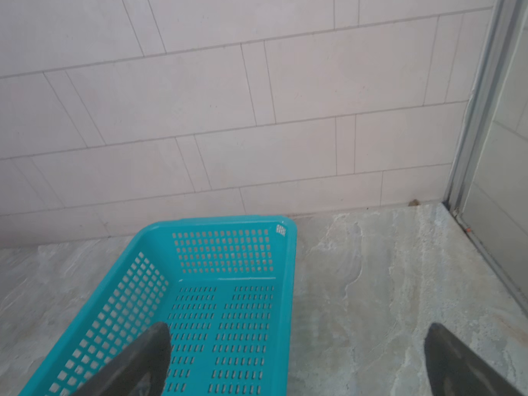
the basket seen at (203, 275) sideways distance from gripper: 16 cm left
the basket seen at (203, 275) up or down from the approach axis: down
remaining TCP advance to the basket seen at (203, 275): 27 cm
